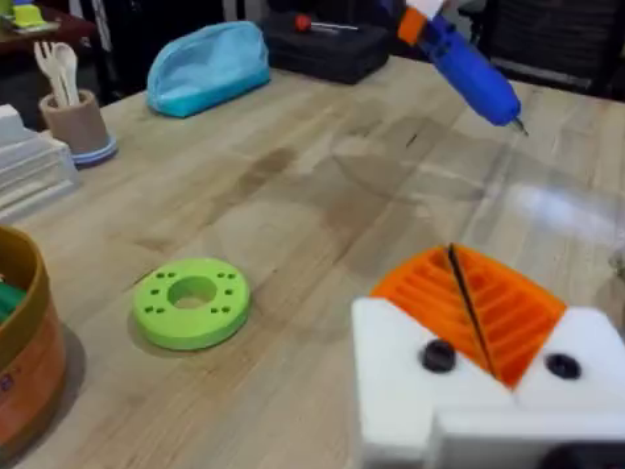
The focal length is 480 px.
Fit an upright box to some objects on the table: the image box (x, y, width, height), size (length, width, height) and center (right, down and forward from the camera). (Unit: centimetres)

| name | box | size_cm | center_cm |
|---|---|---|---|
| green ring | [133, 258, 118, 92] | [8.3, 8.2, 2.0] | [-9.3, 5.7, 38.0] |

